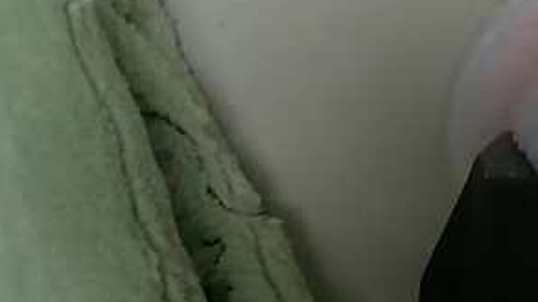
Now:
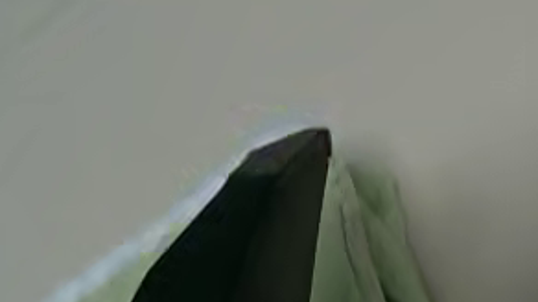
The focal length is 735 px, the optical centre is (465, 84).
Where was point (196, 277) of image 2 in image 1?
on the gripper
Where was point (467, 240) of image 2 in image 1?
[248, 43]
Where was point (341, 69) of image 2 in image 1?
out of view
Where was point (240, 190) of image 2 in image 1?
on the gripper
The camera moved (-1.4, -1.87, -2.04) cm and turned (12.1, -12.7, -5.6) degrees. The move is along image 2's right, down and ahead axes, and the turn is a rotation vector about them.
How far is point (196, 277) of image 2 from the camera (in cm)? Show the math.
Same point in image 1: it moves with the camera, so can't triangulate
Depth ≈ 8.3 cm
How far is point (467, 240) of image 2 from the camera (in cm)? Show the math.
Same point in image 1: (248, 43)
Lens distortion: small
With the camera's turn undone = (248, 43) rotated by (-12.1, 12.7, 5.6) degrees = (413, 186)
Shift in x = 413 - 467 = -54 px
Pixels from centre = 413 - 465 = -52 px
Depth = (focal length · move right - pixels from centre · move ahead) / shift = (735 · (-1.4) - (-52) · (-2.04)) / (-54) = (-1029 - 106.08) / (-54) = -1135.08 / (-54) = 21.0 cm
